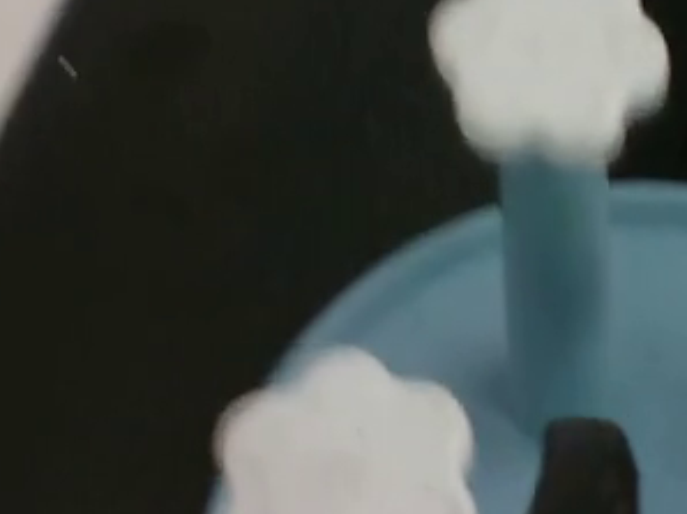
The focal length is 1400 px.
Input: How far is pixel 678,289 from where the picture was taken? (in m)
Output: 0.350 meters
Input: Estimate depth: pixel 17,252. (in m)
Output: 0.392 meters
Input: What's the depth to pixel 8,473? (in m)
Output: 0.363 meters
